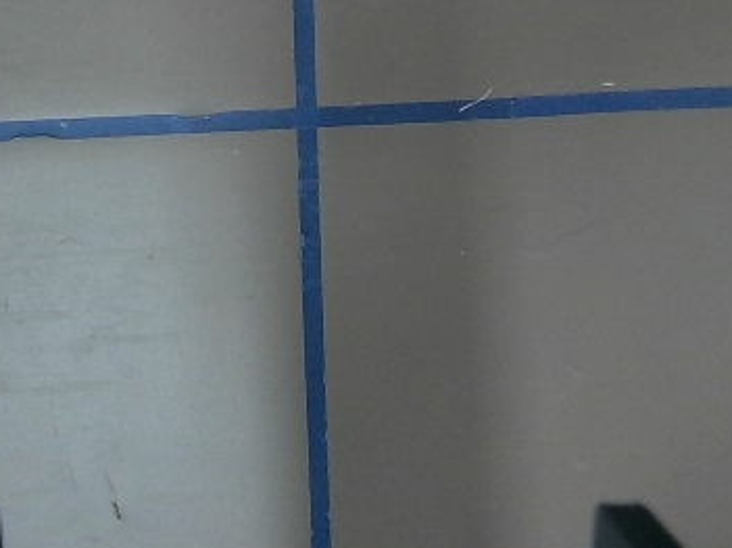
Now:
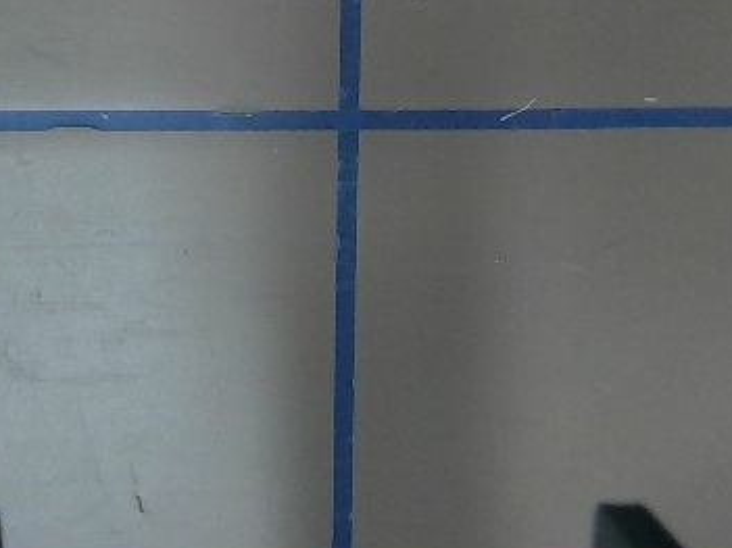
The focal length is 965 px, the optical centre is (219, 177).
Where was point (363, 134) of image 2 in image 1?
[322, 131]
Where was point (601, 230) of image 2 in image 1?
[566, 217]
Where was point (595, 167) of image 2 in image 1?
[557, 154]
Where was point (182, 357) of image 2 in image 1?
[152, 362]
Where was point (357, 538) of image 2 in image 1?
[336, 537]
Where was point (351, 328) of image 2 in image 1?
[320, 326]
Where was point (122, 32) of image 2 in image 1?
[76, 40]
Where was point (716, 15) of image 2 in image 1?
out of view
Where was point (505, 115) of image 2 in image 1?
[463, 106]
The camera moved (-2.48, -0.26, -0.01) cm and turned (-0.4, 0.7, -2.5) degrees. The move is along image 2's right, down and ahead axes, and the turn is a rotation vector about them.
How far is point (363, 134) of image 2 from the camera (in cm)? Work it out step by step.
In image 1: (322, 131)
Lens distortion: small
Without the rotation = (322, 131) rotated by (0.4, -0.7, 2.5) degrees = (312, 129)
Disparity in x = 312 - 363 = -51 px
Pixels from centre = 312 - 219 = 93 px
Depth = (focal length × move right - pixels from centre × move ahead) / disparity = (965 × (-2.48) - 93 × (-0.01)) / (-51) = (-2393.2 - (-0.93)) / (-51) = -2392.27 / (-51) = 46.9 cm
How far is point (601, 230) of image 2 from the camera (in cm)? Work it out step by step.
In image 1: (566, 217)
Lens distortion: small
Without the rotation = (566, 217) rotated by (0.4, -0.7, 2.5) degrees = (551, 225)
Disparity in x = 551 - 601 = -50 px
Pixels from centre = 551 - 219 = 332 px
Depth = (focal length × move right - pixels from centre × move ahead) / disparity = (965 × (-2.48) - 332 × (-0.01)) / (-50) = (-2393.2 - (-3.32)) / (-50) = -2389.88 / (-50) = 47.8 cm
